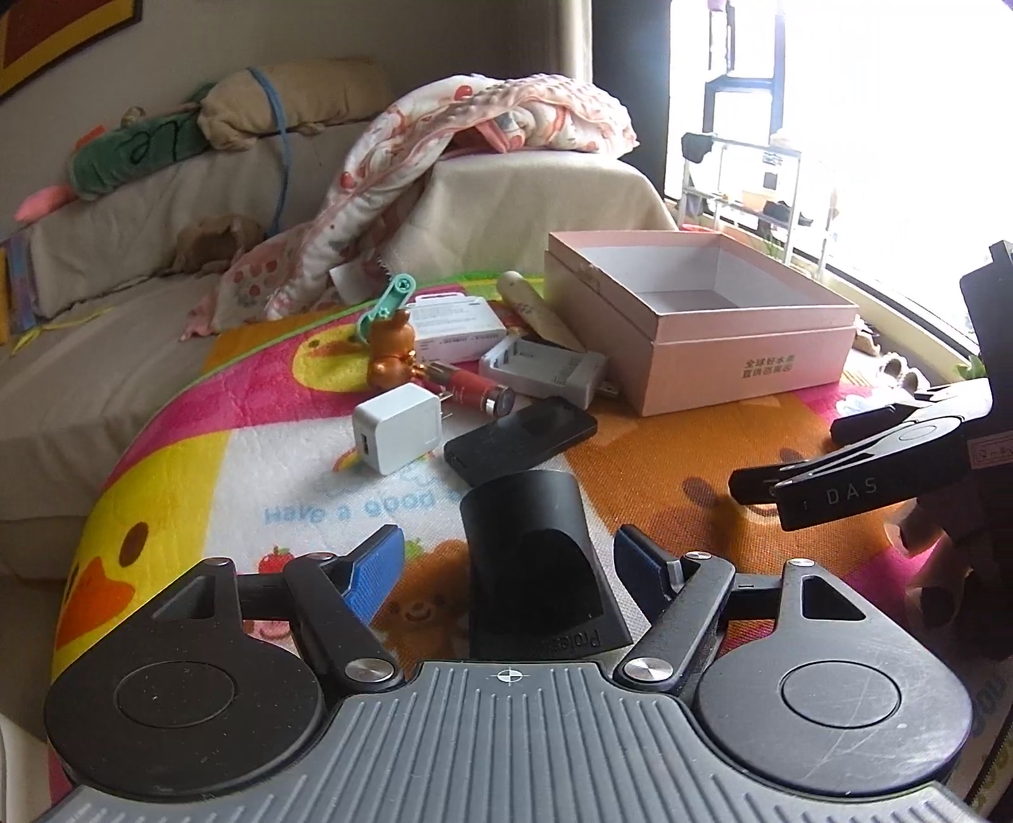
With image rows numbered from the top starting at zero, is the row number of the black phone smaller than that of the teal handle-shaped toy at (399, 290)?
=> no
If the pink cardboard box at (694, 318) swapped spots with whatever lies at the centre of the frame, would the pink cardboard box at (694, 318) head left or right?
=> left
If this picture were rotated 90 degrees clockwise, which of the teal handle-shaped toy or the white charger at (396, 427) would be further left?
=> the white charger
